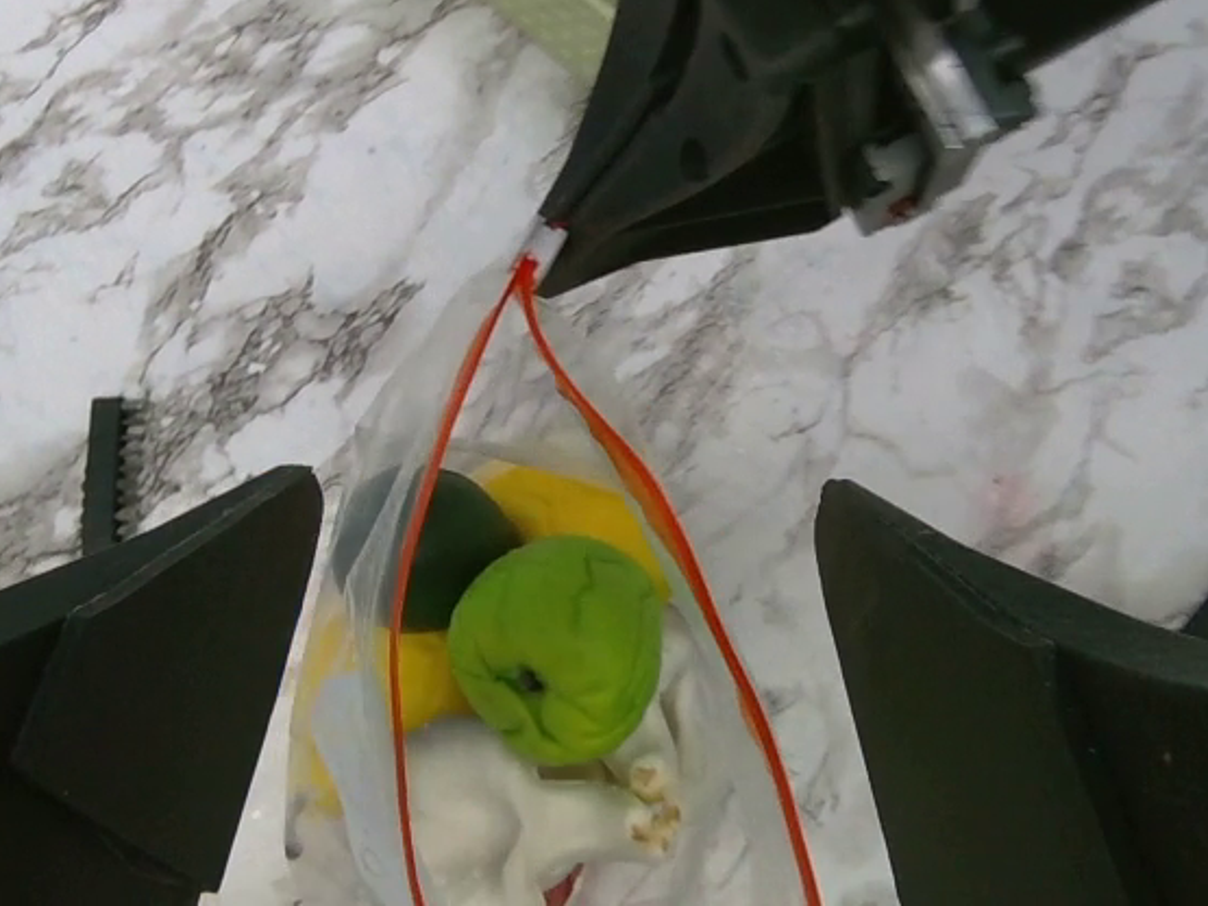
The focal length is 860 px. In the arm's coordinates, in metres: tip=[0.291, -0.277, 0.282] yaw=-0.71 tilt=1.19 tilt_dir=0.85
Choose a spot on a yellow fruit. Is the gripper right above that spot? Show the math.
Yellow fruit: pixel (549, 504)
Going straight down, the gripper lands at: (561, 573)
Error right in the image ≈ -0.005 m
Error up in the image ≈ 0.032 m
Image right, in the arm's axes = (cos(yaw), sin(yaw)) = (cos(-0.71), sin(-0.71)) = (0.758, -0.652)
Image up, in the arm's axes = (-sin(yaw), cos(yaw)) = (0.652, 0.758)
Move = error right × image right + error up × image up = -0.005 × (0.758, -0.652) + 0.032 × (0.652, 0.758) = (0.017, 0.028) m
New position = tip + move = (0.291, -0.277) + (0.017, 0.028) = (0.308, -0.249) m
Distance to move = √(0.017² + 0.028²) = 0.033 m
Lined up (within 0.02 m)? 0.033 ≥ 0.02, so no
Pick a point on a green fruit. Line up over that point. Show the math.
Green fruit: pixel (558, 623)
Going straight down, the gripper lands at: (561, 573)
Error right in the image ≈ 0.000 m
Error up in the image ≈ -0.015 m
Image right, in the arm's axes = (cos(yaw), sin(yaw)) = (cos(-0.71), sin(-0.71)) = (0.758, -0.652)
Image up, in the arm's axes = (-sin(yaw), cos(yaw)) = (0.652, 0.758)
Move = error right × image right + error up × image up = 0.000 × (0.758, -0.652) + (-0.015) × (0.652, 0.758) = (-0.010, -0.011) m
New position = tip + move = (0.291, -0.277) + (-0.010, -0.011) = (0.281, -0.288) m
Distance to move = √((-0.010)² + (-0.011)²) = 0.015 m
Lined up already (within 0.02 m)? 0.015 < 0.02, so yes
